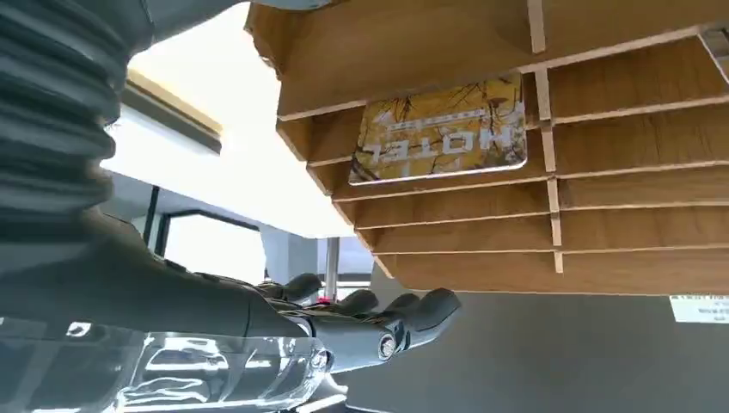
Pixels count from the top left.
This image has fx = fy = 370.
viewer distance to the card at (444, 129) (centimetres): 11
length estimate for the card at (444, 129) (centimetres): 5
